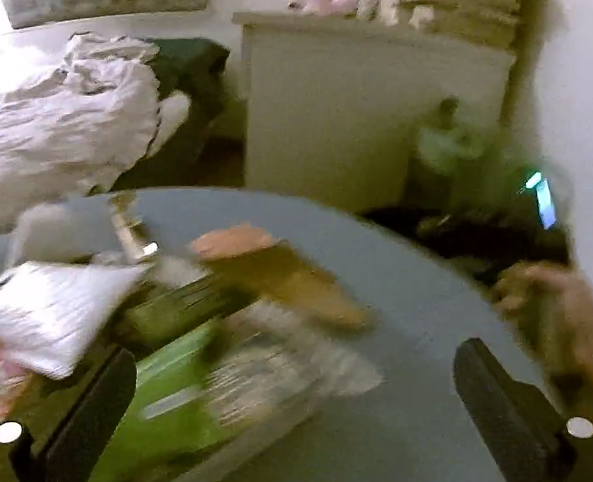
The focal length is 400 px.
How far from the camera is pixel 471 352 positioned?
0.318 ft

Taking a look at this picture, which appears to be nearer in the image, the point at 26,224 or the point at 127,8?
the point at 26,224

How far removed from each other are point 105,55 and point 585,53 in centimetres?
158.5

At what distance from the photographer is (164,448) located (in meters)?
0.152

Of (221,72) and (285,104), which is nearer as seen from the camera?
(285,104)

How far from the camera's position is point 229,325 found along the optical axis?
0.764ft

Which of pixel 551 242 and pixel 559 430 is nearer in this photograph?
pixel 559 430

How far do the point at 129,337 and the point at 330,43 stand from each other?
66.6 centimetres

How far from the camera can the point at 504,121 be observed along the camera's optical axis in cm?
82.3

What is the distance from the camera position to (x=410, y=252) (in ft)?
1.242

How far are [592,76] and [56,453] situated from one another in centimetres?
80.6

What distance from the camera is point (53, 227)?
282 mm

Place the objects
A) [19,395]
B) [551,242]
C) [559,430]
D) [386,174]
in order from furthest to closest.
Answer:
[386,174] > [551,242] > [19,395] > [559,430]

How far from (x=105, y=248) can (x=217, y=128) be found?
164.3 centimetres

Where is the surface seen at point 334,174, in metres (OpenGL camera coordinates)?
(0.080, 0.141, -0.843)

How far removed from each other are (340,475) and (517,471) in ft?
0.483

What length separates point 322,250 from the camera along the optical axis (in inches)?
14.54

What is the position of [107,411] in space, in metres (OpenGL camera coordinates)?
(-0.047, -0.043, -0.087)

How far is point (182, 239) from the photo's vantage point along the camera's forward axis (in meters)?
0.364

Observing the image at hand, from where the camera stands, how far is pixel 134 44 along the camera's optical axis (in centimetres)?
140.7

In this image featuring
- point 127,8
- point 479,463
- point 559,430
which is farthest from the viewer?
point 127,8

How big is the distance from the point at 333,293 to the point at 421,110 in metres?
0.609

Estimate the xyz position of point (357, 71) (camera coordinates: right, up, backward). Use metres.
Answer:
(0.119, 0.326, -0.724)
